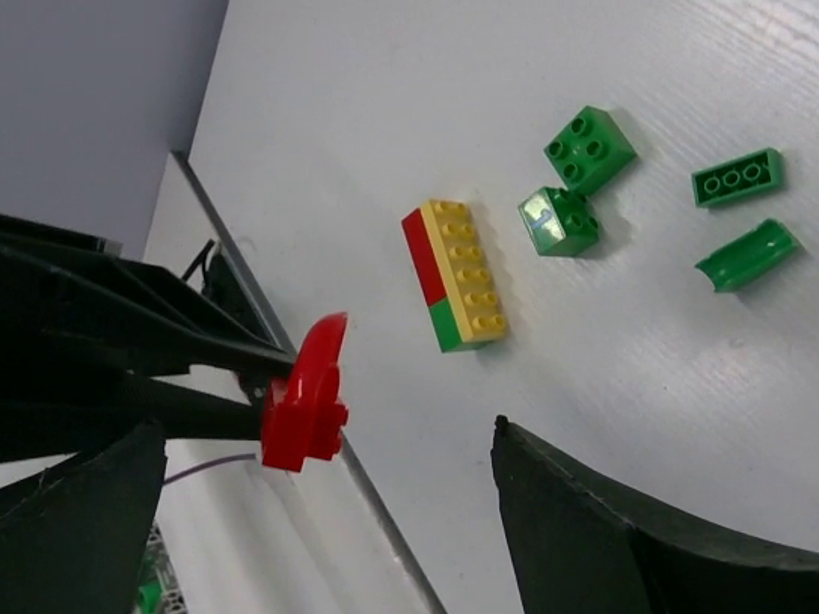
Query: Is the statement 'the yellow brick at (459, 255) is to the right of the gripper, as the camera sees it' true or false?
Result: true
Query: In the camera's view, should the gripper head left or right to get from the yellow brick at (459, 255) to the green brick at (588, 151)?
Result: right
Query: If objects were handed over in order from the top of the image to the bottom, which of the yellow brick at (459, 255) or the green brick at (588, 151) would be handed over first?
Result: the green brick
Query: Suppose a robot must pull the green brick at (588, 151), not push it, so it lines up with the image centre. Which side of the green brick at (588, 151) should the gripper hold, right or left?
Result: left
